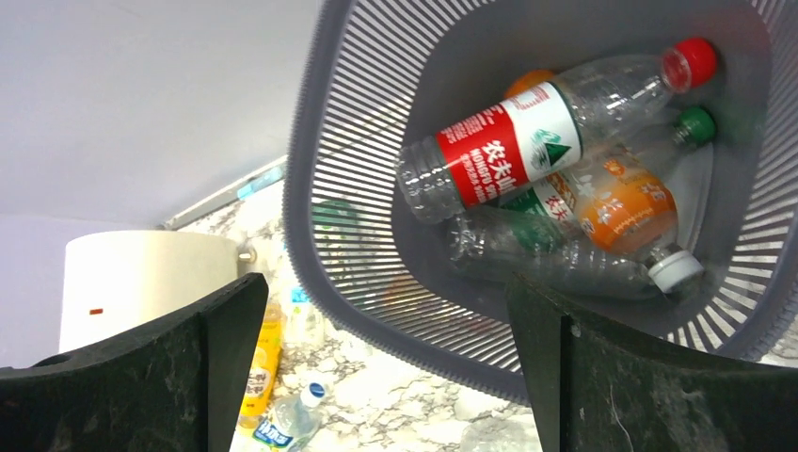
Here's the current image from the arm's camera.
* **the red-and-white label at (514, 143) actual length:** 8.7 centimeters
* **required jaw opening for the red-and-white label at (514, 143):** 5.8 centimeters
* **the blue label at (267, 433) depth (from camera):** 58.6 centimeters
